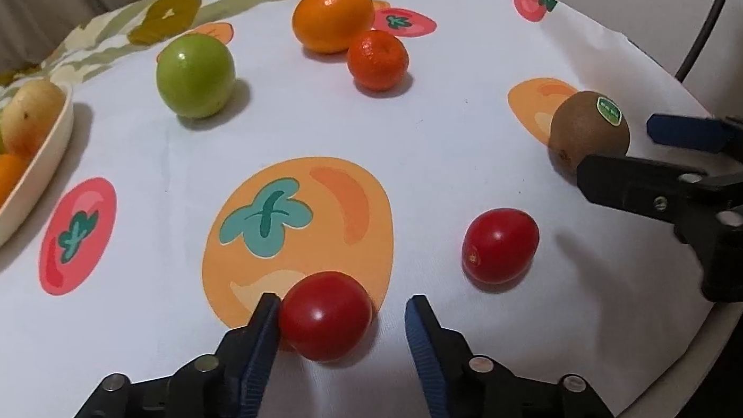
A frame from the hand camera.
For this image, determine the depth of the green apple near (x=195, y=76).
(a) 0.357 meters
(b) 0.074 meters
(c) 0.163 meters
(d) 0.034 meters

c

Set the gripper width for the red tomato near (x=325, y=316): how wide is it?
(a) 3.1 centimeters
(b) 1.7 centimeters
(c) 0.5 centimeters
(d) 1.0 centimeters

a

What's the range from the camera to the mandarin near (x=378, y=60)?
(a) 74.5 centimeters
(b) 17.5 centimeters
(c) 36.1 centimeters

b

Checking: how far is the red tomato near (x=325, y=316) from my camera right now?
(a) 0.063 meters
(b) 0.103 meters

b

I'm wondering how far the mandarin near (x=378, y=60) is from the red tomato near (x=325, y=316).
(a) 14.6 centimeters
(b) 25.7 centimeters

a

